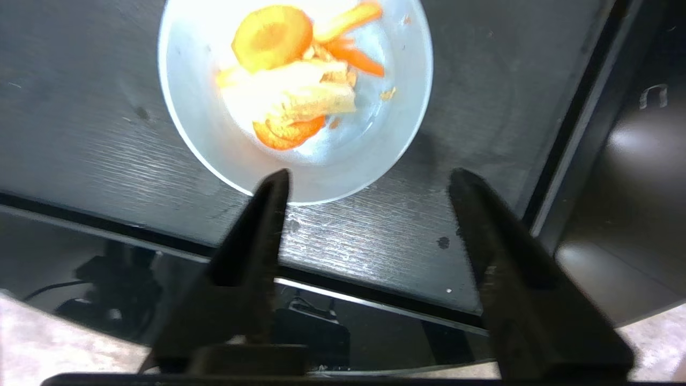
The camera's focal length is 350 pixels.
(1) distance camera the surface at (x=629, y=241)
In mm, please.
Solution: Roughly 212 mm.
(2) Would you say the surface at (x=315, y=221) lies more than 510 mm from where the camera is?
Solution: no
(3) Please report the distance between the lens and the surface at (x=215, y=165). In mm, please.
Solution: Approximately 171 mm.
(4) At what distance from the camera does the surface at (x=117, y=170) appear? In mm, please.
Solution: About 209 mm from the camera.
